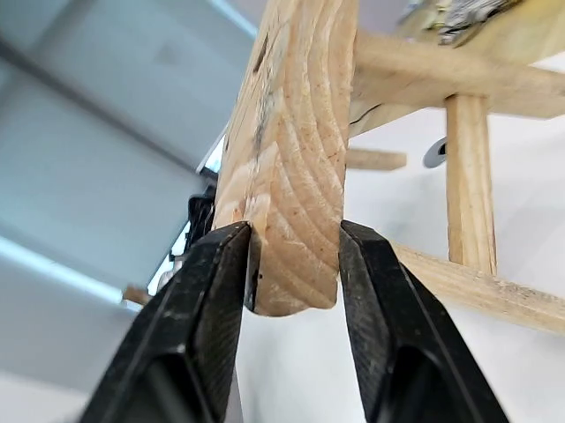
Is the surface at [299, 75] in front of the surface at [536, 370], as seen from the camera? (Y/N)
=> Y
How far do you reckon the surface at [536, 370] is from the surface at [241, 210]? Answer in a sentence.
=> As the crow flies, the surface at [536, 370] to the surface at [241, 210] is 25.0 centimetres.
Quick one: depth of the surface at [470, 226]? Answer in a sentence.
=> The surface at [470, 226] lies at roughly 13.7 centimetres from the camera.
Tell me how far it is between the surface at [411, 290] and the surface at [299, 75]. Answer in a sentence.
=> The surface at [299, 75] lies at a distance from the surface at [411, 290] of about 9.1 centimetres.
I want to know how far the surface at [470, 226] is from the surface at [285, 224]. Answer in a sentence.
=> A string stretched from the surface at [470, 226] to the surface at [285, 224] would measure 10.3 centimetres.
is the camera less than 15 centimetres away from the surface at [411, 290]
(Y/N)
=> Y
